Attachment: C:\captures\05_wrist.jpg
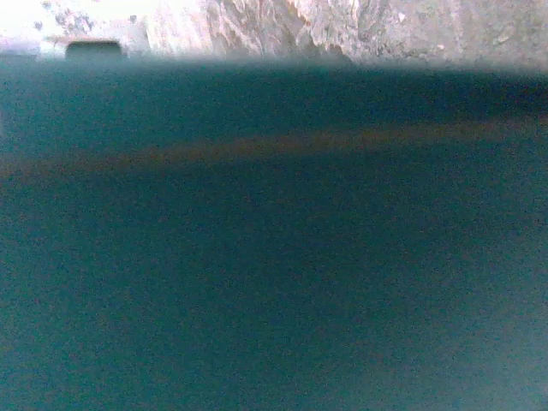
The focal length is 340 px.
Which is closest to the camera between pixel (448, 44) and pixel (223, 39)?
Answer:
Pixel (448, 44).
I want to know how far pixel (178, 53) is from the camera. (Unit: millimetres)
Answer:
373 mm.
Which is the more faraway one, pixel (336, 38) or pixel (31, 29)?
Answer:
Pixel (31, 29).
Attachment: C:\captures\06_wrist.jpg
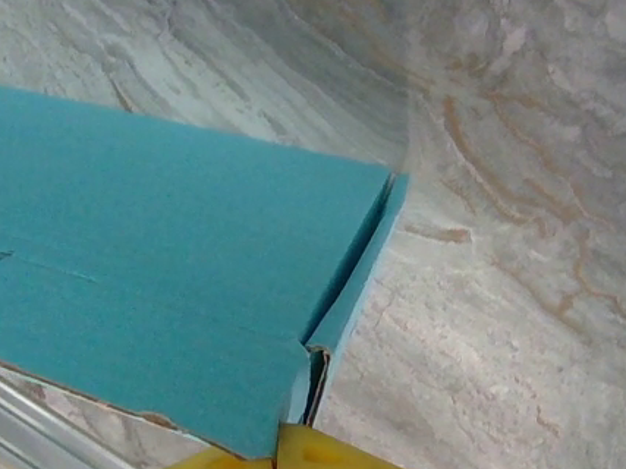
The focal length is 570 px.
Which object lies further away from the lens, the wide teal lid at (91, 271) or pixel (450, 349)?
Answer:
Pixel (450, 349).
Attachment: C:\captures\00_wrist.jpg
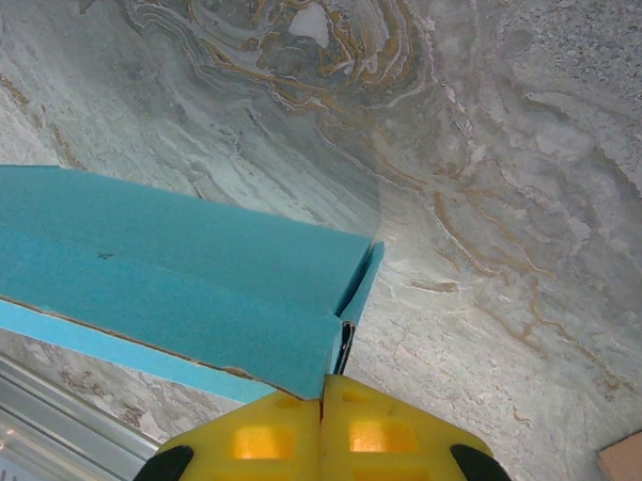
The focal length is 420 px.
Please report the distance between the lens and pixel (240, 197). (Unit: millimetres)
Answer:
238 mm.
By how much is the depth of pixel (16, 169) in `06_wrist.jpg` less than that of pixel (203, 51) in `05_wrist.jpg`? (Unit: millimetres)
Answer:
140 mm.
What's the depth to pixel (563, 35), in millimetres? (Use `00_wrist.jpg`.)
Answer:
185 mm.
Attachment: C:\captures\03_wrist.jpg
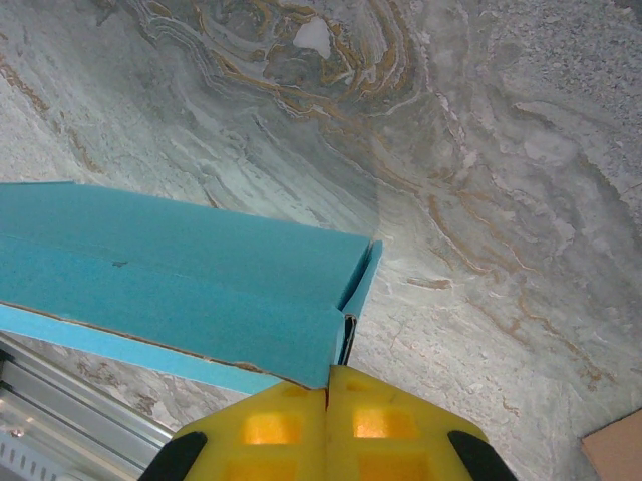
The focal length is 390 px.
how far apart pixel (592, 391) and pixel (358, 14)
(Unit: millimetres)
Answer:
241 mm.
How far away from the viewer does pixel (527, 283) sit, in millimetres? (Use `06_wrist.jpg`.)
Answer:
219 mm.
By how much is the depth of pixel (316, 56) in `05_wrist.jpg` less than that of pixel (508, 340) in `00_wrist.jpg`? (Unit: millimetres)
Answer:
74 mm.
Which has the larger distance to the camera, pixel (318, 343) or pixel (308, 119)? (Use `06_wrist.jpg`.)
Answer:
Pixel (308, 119).
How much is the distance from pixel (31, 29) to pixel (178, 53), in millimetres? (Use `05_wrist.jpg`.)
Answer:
274 mm.
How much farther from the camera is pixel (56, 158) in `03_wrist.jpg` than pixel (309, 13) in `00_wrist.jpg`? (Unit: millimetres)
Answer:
57 mm.
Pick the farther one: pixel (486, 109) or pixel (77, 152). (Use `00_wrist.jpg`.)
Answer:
Pixel (77, 152).
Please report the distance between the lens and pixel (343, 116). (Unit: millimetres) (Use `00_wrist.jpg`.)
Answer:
215 mm.
